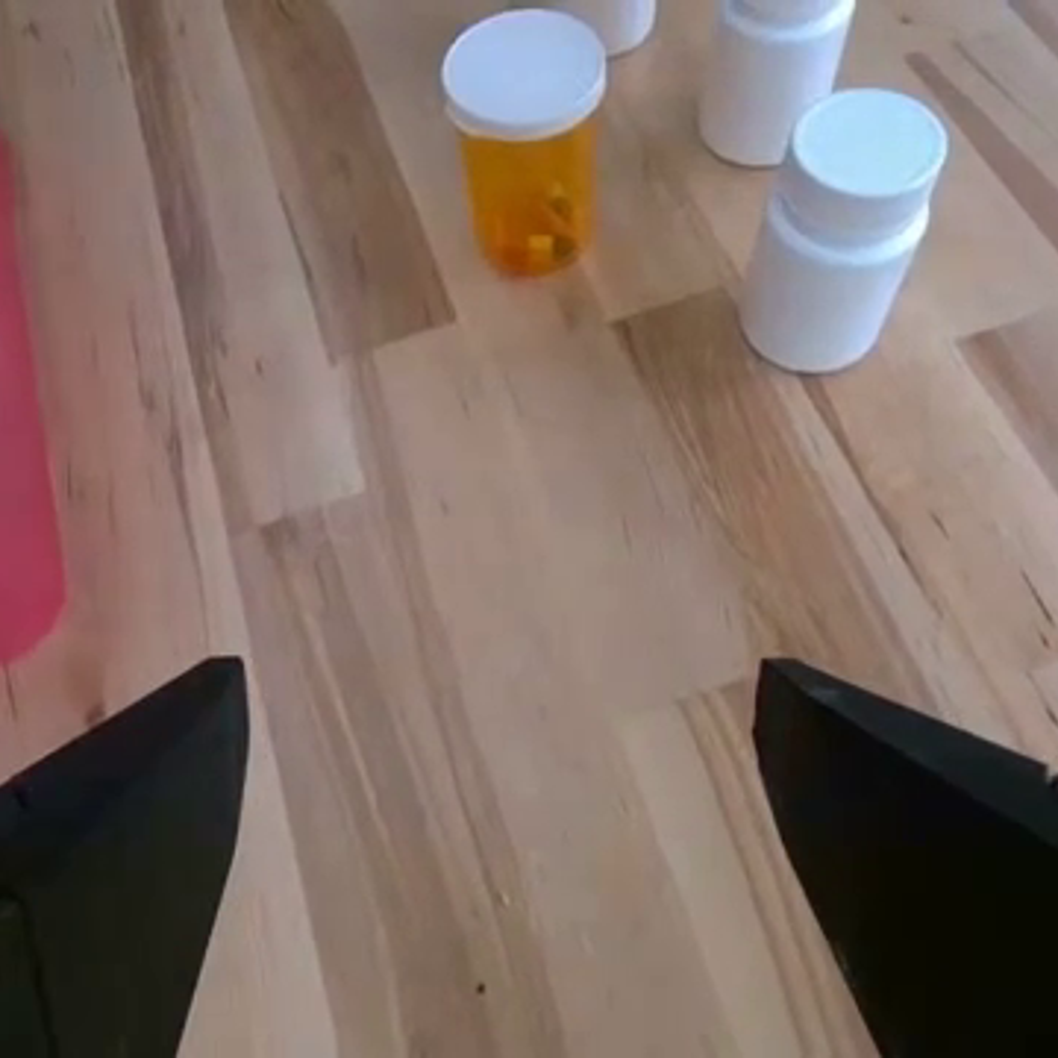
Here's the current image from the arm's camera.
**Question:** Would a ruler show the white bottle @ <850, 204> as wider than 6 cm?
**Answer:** no

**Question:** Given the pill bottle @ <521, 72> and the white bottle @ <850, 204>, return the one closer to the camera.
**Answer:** the white bottle

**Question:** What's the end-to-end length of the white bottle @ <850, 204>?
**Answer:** 7.6 cm

